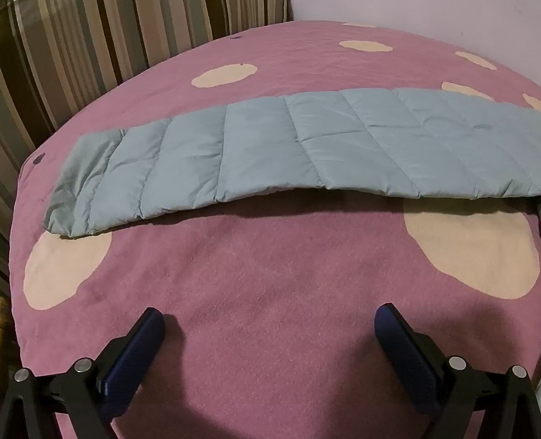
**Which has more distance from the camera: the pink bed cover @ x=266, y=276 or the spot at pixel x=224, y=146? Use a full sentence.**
As for the spot at pixel x=224, y=146 and the pink bed cover @ x=266, y=276, the farther away is the spot at pixel x=224, y=146.

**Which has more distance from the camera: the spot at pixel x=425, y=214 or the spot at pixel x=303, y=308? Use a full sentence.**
As for the spot at pixel x=303, y=308 and the spot at pixel x=425, y=214, the farther away is the spot at pixel x=425, y=214.

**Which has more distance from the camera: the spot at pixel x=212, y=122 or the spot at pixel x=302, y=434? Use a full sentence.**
As for the spot at pixel x=302, y=434 and the spot at pixel x=212, y=122, the farther away is the spot at pixel x=212, y=122.

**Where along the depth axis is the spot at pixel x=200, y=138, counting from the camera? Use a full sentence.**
The camera is separated from the spot at pixel x=200, y=138 by 17.6 centimeters.

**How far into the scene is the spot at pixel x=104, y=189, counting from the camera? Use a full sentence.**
Seen from the camera, the spot at pixel x=104, y=189 lies at a depth of 15.9 centimeters.

